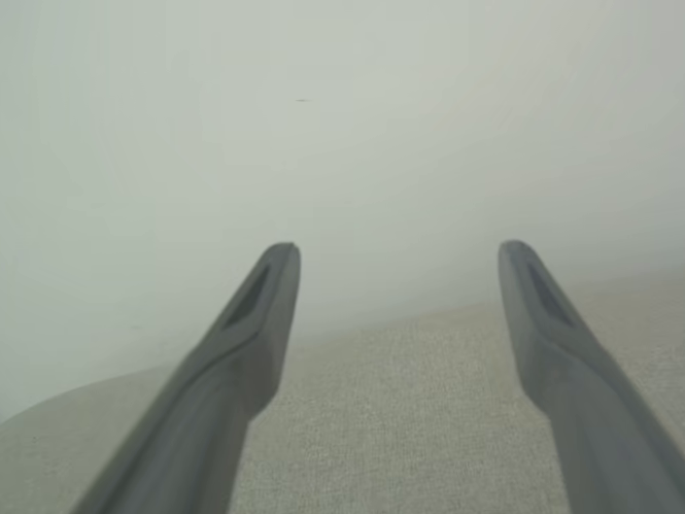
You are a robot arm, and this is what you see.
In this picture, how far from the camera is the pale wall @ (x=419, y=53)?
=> approximately 49 cm
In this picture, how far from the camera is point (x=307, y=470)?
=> approximately 30 cm
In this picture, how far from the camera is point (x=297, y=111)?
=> approximately 53 cm
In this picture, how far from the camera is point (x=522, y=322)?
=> approximately 8 cm
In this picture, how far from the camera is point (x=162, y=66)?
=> approximately 52 cm
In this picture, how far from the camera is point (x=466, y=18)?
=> approximately 47 cm
